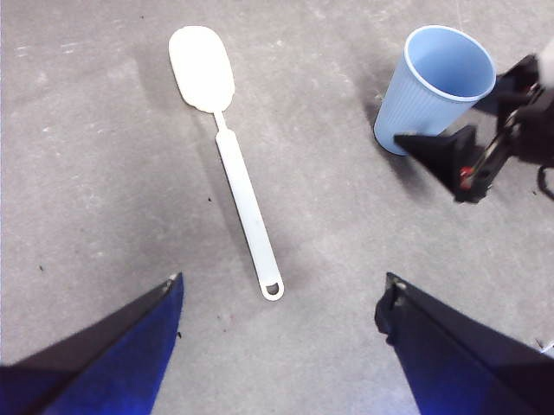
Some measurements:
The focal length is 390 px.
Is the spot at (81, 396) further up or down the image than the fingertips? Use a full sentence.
The spot at (81, 396) is further down in the image.

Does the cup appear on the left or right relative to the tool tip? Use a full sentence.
For alignment with the cup, the direction of travel is right.

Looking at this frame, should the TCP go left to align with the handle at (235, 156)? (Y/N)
Y

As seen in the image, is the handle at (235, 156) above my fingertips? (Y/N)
Y.

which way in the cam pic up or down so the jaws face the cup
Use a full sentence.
To point straight at the cup, the robot's hand shifts in its camera picture up.

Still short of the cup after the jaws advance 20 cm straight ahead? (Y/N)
Y

